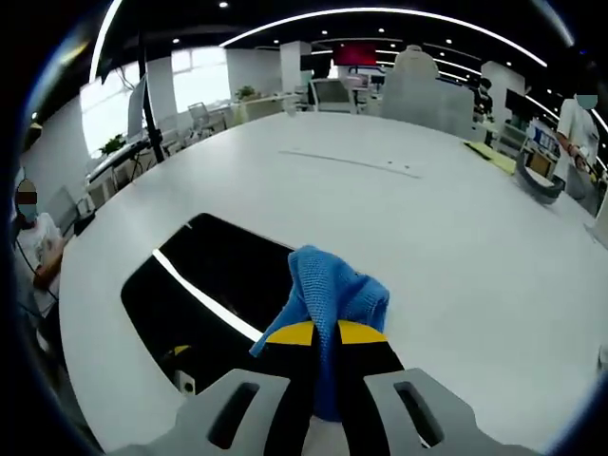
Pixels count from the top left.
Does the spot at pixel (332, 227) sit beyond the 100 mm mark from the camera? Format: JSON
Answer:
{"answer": true}
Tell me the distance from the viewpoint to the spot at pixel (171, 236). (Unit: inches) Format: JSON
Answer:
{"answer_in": 8.4}
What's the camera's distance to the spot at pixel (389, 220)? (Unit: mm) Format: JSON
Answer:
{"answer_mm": 217}
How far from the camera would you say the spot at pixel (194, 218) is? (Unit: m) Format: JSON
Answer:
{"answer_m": 0.230}
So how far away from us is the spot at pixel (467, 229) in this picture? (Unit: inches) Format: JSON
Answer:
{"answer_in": 7.9}
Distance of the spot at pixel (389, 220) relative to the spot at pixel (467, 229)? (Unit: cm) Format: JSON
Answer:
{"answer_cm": 11.0}
